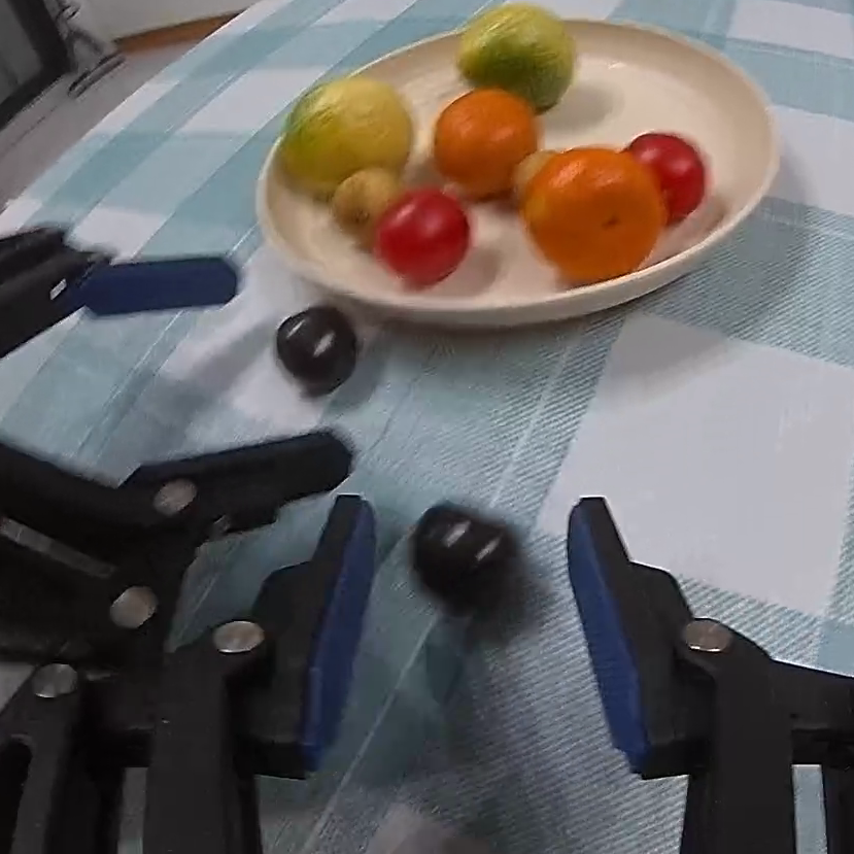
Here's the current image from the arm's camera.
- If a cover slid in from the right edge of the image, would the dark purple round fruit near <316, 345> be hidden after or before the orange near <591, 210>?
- After
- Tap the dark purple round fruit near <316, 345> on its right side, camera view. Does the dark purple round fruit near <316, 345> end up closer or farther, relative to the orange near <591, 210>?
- Farther
